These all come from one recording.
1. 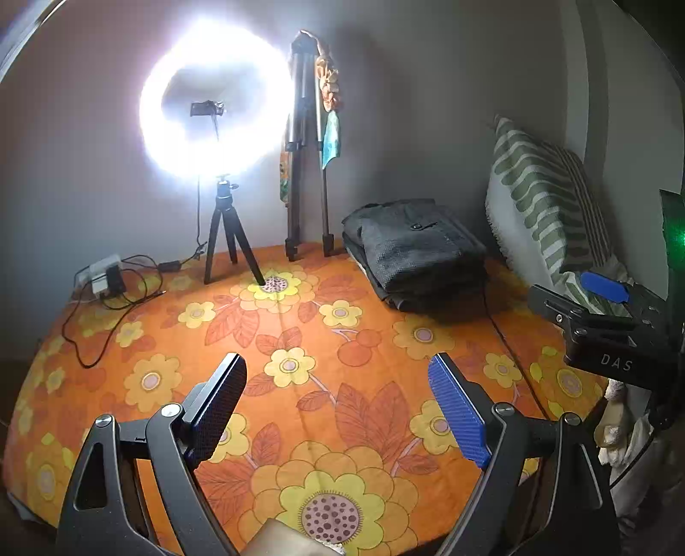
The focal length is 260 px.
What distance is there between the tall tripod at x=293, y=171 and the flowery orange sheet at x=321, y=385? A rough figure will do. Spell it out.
Three hundred seventy millimetres.

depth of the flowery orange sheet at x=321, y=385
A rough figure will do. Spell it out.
Two hundred ninety millimetres.

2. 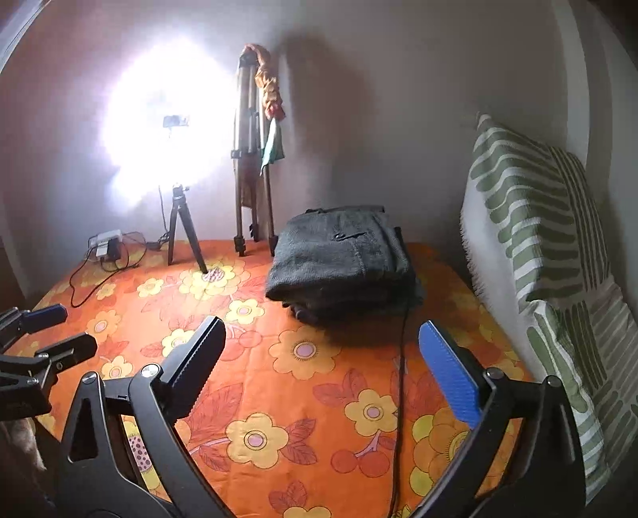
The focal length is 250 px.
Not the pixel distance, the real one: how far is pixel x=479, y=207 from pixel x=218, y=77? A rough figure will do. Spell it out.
Six hundred ninety-six millimetres.

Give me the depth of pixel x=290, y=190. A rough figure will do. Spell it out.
Five hundred ninety-four millimetres.

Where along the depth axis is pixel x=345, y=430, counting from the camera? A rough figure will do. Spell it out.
Two hundred forty-seven millimetres.

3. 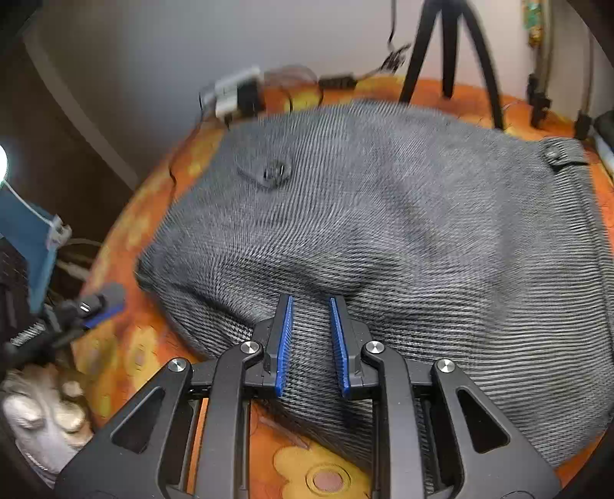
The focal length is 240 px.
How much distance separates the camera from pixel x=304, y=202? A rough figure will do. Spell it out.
One hundred fifty-two millimetres.

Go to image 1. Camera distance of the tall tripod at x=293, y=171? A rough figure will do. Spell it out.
Four hundred fifty-three millimetres.

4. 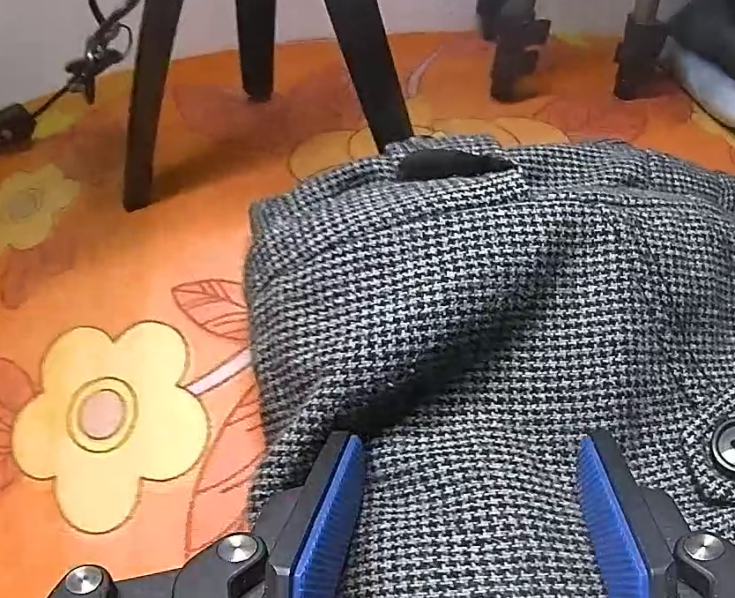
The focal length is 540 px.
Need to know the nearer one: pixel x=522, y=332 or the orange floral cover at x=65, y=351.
Pixel x=522, y=332.

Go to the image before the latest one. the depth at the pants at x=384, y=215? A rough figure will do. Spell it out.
One hundred twenty-nine millimetres.

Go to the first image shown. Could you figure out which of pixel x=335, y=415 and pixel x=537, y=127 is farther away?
Pixel x=537, y=127.

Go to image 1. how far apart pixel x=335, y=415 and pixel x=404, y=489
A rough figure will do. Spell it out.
One hundred nine millimetres.

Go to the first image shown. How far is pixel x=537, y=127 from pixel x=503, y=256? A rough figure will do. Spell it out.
Five hundred thirteen millimetres.

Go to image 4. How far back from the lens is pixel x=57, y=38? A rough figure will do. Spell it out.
Two hundred sixty-nine millimetres.

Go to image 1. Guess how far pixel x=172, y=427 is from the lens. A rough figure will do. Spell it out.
Sixty millimetres.

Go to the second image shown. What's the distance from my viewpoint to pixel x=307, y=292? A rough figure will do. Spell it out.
Three hundred fifty-five millimetres.

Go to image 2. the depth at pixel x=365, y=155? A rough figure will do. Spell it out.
Five hundred forty-eight millimetres.

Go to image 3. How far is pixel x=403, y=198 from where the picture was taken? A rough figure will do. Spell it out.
One hundred thirty-two millimetres.

